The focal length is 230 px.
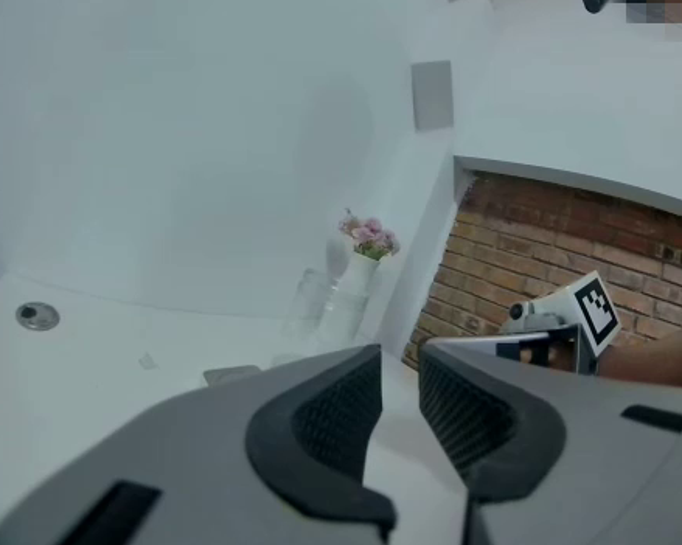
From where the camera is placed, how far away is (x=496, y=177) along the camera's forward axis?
2.139 ft

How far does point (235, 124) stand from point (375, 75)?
40.6cm

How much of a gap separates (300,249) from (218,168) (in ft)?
0.86

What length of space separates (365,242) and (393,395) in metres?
0.33

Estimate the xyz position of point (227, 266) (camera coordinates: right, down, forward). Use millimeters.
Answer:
(-239, -9, 495)

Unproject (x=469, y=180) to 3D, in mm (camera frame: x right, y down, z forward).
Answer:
(456, -329, 712)

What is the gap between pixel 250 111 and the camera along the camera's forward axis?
0.39 metres

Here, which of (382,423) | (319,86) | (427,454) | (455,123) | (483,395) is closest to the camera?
(483,395)

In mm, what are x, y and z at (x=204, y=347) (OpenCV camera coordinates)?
(-244, 134, 406)

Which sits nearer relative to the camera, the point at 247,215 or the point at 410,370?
the point at 247,215

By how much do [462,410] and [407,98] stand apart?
81.9cm

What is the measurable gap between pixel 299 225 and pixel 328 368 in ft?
1.67

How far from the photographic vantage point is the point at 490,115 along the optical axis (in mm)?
542

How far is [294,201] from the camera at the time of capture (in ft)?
1.75

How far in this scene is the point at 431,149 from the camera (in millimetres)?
629

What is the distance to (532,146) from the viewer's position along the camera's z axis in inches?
17.94

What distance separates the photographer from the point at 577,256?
0.46m

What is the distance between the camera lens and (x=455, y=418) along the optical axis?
76 millimetres

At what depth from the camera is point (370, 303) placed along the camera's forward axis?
696 mm

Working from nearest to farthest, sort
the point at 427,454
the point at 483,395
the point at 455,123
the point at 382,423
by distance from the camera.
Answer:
the point at 483,395, the point at 427,454, the point at 382,423, the point at 455,123

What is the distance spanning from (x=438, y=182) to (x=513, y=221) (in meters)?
0.28

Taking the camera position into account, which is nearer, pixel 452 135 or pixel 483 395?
pixel 483 395

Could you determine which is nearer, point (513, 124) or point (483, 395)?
point (483, 395)
